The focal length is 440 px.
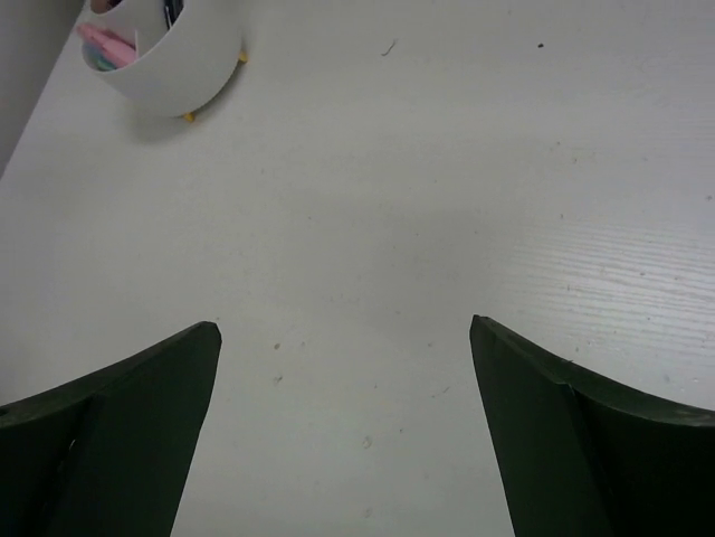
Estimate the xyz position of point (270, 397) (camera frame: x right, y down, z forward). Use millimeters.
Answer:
(-71, 101, 355)

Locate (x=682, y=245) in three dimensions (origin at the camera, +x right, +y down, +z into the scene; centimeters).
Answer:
(20.4, -1.7, 27.7)

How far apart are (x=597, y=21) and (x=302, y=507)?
0.434m

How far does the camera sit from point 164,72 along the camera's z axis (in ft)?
1.363

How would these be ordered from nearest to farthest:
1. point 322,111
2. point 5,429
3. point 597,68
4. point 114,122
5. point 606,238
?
point 5,429
point 606,238
point 597,68
point 322,111
point 114,122

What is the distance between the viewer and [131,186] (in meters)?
0.501

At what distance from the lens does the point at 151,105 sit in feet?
1.510

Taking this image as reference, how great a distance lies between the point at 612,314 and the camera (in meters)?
0.280

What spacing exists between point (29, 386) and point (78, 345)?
76mm

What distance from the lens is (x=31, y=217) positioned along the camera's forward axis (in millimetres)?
559

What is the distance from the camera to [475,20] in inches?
15.26

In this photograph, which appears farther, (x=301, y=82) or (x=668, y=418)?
(x=301, y=82)

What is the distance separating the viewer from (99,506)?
81 mm

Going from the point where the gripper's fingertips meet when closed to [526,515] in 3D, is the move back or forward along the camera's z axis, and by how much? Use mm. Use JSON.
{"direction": "back", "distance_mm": 48}

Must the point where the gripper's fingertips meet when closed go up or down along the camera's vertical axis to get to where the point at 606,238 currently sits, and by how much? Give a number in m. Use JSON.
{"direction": "up", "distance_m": 0.041}

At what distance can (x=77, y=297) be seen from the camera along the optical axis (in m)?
0.480

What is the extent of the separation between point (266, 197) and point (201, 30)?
17.1cm

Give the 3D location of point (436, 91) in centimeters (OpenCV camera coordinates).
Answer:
(6.6, -15.6, 38.1)

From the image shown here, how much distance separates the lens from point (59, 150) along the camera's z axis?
0.580 meters

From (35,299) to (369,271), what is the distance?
0.415m

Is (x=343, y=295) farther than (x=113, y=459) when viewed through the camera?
Yes

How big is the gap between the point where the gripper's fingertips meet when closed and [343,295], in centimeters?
20.8

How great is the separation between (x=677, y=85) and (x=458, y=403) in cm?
27.0

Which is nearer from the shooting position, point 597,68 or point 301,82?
point 597,68

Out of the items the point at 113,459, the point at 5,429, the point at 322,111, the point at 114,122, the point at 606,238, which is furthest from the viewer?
the point at 114,122

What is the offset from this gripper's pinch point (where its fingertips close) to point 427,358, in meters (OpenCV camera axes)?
(0.054, 0.043, 0.168)

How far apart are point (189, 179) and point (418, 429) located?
1.125ft
